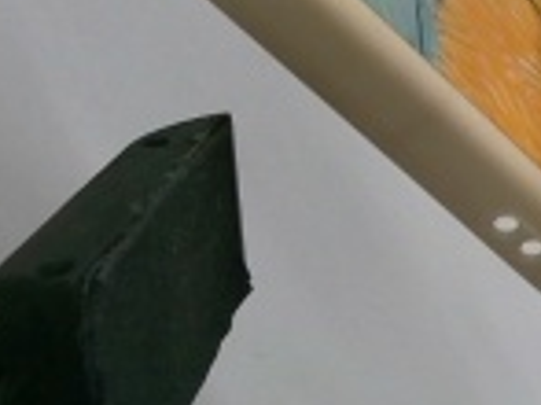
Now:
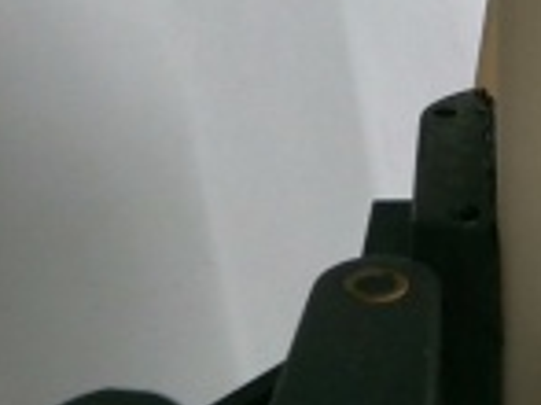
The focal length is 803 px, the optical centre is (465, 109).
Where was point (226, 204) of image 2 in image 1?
hidden
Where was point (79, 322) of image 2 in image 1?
out of view
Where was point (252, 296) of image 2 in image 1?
hidden
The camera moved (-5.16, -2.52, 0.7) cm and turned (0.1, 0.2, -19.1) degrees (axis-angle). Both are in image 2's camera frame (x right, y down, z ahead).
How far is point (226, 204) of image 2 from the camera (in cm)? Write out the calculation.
In image 1: hidden, so can't triangulate
Depth ≈ 19.1 cm
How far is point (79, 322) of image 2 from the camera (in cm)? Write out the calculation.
In image 1: out of view, so can't triangulate
Depth ≈ 15.2 cm
